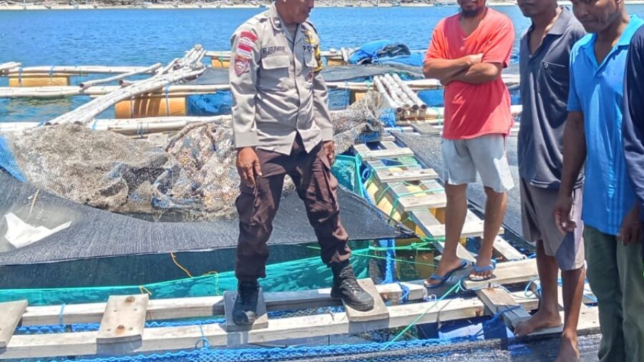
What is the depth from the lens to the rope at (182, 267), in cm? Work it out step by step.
Edge pixels: (170, 253), (189, 278)
True size across the view ≈ 23.7 cm
Apparent size = √((189 - 170)² + (278 - 253)²) = 31 px
Focal length ≈ 610 px
Distance = focal length × true size / apparent size = 610 × 23.7 / 31 = 466.4 cm
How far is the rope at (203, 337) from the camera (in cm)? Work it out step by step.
Edge pixels: (202, 324), (202, 349)
True size across the view ≈ 12.5 cm
Apparent size = 349 - 324 = 25 px
Distance = focal length × true size / apparent size = 610 × 12.5 / 25 = 305.0 cm
